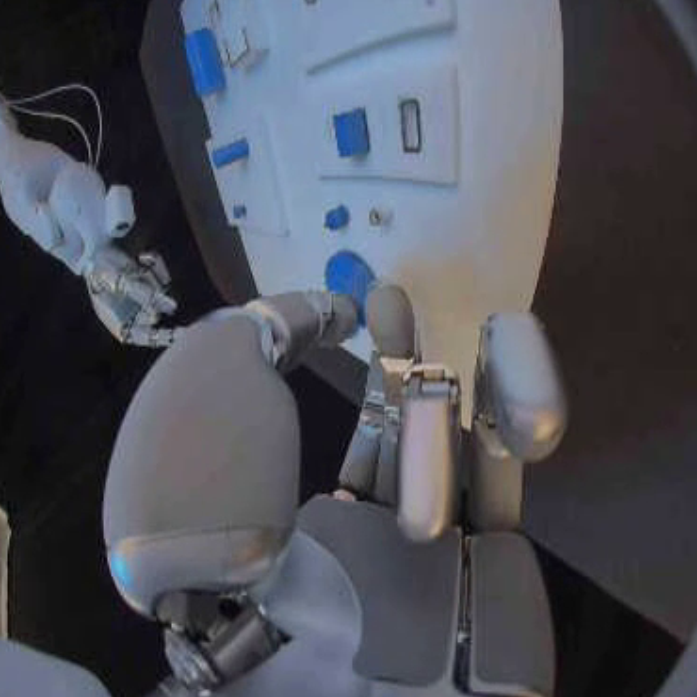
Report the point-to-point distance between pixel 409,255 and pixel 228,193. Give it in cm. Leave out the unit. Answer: 25.3
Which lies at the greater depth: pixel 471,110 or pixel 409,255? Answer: pixel 409,255
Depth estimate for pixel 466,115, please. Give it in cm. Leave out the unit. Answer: 10.0
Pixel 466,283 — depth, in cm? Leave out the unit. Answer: 14.9
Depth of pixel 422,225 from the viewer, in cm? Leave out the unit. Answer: 14.9
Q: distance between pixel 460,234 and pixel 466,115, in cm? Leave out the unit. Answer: 5.4
